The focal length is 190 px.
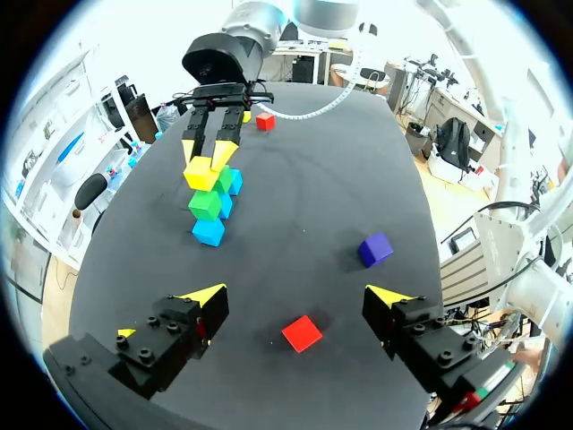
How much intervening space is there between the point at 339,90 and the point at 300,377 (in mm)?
797

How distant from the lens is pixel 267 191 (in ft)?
0.973

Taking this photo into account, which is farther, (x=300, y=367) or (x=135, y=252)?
(x=135, y=252)

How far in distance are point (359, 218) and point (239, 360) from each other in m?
0.253

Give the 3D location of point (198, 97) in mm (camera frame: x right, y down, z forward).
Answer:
(-125, -157, 182)

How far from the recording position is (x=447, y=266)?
58.8 centimetres

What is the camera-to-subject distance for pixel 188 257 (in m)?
0.233

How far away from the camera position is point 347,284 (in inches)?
8.60

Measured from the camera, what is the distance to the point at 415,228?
0.262m

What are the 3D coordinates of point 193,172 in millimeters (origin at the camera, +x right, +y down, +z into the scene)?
(-117, -54, 191)

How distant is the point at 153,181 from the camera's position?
0.315 m

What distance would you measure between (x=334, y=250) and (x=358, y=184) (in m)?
0.131

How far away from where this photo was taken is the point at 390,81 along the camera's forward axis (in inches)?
75.63

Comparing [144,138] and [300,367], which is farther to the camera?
[144,138]

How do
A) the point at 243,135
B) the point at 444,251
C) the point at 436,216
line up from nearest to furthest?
1. the point at 243,135
2. the point at 444,251
3. the point at 436,216

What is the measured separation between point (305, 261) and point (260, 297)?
7.3cm

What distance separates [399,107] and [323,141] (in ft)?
8.415

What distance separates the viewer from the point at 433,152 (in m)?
1.349

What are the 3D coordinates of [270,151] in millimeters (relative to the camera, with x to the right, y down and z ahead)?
(-48, -132, 352)

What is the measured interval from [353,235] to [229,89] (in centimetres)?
25.4

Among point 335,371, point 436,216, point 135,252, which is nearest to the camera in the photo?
point 335,371

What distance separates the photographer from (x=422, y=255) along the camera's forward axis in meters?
0.237

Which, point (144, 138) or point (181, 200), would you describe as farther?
point (144, 138)
